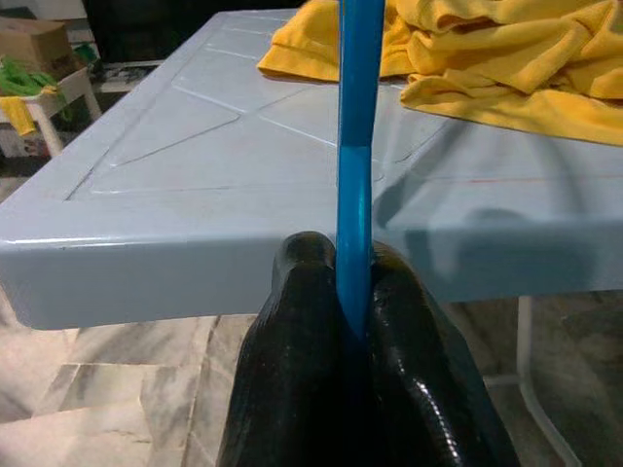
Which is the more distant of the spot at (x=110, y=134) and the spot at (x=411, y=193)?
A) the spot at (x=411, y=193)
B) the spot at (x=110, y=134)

B

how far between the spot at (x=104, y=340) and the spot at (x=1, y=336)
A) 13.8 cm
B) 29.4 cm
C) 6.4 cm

B

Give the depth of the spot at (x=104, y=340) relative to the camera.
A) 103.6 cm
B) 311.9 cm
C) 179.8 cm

A

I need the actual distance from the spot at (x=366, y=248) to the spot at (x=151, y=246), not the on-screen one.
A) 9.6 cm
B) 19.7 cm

A

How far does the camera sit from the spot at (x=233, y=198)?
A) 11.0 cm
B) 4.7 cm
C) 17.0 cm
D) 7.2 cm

C

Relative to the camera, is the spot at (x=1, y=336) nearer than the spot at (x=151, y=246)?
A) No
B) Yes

A

